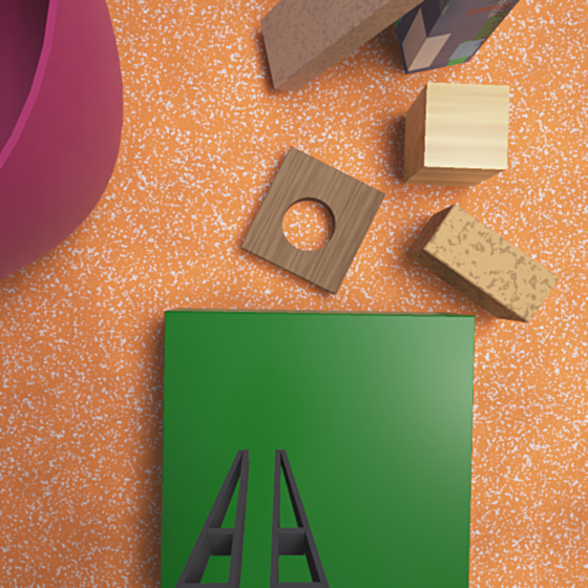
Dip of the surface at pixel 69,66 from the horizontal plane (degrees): 89
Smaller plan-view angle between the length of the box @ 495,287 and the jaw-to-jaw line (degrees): 35
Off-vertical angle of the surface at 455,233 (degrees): 90
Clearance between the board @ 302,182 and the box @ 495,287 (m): 0.03
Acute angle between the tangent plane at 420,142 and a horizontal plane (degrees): 89
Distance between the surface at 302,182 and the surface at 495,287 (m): 0.12
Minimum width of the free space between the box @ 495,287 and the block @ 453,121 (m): 0.02
